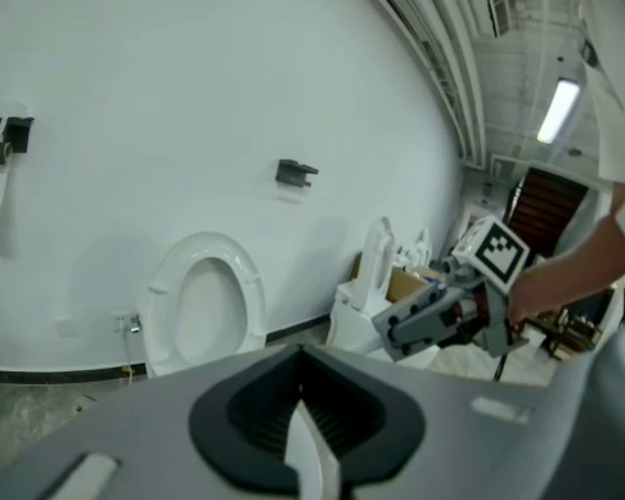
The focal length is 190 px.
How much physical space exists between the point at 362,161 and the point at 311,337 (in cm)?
133.1

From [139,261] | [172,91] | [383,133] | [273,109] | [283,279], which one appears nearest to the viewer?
[172,91]

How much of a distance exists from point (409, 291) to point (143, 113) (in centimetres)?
168.1

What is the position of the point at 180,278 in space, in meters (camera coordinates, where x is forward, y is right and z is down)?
(0.404, -0.318, 0.069)

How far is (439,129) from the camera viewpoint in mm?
2143

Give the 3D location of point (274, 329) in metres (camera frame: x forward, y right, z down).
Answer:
(1.231, -0.251, 0.542)

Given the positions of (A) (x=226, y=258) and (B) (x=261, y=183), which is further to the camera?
(B) (x=261, y=183)

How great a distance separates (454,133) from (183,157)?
409.8 centimetres

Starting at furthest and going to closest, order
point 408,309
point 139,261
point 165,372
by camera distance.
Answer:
point 139,261
point 165,372
point 408,309

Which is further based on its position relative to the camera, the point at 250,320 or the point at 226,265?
the point at 250,320

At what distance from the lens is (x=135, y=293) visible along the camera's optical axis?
0.584 m

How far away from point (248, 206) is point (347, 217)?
0.746 meters

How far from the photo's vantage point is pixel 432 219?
9.637ft

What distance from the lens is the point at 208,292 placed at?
19.90 inches

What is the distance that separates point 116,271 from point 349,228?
135.5 centimetres

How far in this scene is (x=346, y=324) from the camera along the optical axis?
1125 mm

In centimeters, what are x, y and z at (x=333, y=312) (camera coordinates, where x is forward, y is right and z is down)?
(118.5, 13.7, 39.7)

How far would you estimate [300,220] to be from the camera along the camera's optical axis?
41.86 inches

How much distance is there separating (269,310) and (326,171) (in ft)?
2.936

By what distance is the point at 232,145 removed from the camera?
68.1 cm

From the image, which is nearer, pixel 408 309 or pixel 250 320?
pixel 408 309

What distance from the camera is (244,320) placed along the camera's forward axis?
0.543m

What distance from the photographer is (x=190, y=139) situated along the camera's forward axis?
568 millimetres
